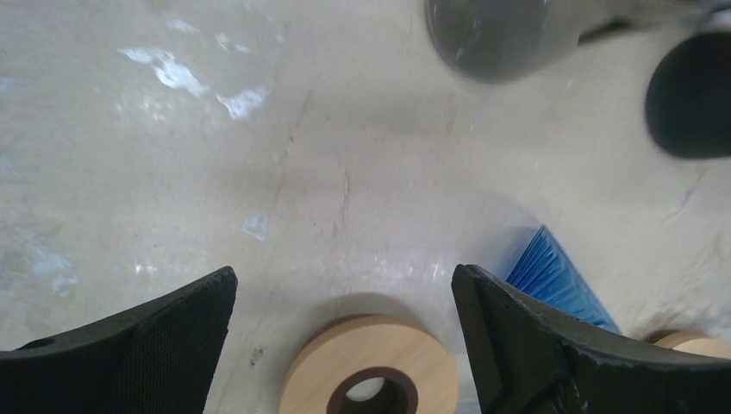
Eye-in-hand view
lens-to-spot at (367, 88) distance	0.217 m.
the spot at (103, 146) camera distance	0.191 m.
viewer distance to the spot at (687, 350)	0.302 m.
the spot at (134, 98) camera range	0.189 m.
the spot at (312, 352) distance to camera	0.220 m.
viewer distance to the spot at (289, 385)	0.221 m.
